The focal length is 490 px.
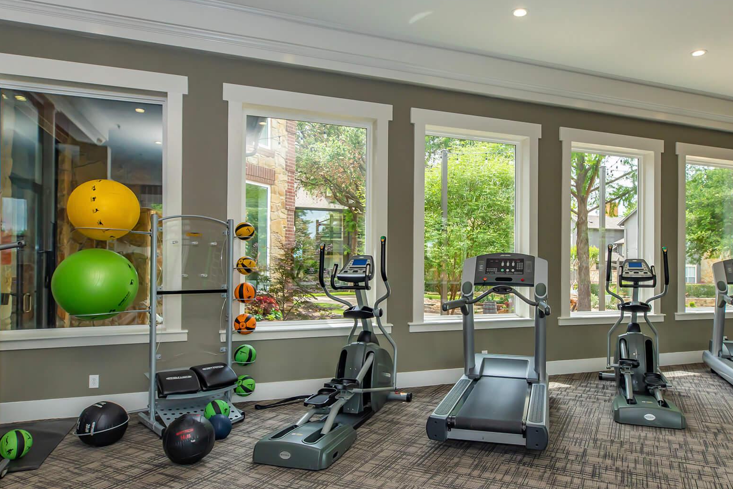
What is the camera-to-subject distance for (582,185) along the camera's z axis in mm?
5748

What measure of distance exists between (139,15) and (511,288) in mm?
3790

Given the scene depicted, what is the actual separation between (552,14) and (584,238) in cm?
268

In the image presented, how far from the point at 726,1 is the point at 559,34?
1334 millimetres

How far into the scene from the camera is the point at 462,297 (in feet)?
13.5

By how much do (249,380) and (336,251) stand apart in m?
1.46

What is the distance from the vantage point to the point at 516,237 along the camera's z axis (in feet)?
17.7

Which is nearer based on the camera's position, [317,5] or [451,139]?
[317,5]

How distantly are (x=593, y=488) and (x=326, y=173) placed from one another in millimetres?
3514

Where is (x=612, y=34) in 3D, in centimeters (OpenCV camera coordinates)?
(232, -196, 444)

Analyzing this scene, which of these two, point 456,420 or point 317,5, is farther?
point 317,5

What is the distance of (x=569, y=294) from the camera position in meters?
5.45

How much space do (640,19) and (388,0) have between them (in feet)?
7.24

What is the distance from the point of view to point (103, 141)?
171 inches

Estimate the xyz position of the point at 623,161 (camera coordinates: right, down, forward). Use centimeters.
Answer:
(323, -103, 587)

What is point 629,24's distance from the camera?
4243 millimetres

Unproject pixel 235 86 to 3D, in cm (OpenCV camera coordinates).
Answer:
(-112, -138, 451)

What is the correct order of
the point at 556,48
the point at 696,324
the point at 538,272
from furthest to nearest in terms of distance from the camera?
1. the point at 696,324
2. the point at 556,48
3. the point at 538,272

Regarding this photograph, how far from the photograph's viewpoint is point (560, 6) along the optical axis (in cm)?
402

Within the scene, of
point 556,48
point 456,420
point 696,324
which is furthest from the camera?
point 696,324

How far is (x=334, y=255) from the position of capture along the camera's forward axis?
4.93m

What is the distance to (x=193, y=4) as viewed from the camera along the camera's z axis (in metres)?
4.32

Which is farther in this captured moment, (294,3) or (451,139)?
(451,139)
